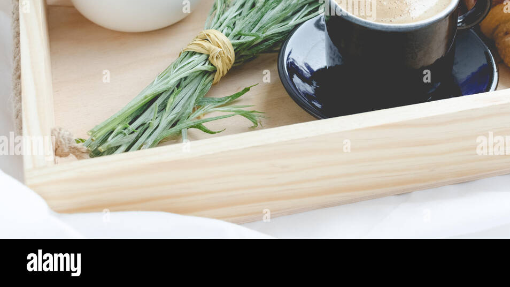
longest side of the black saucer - 120 mm
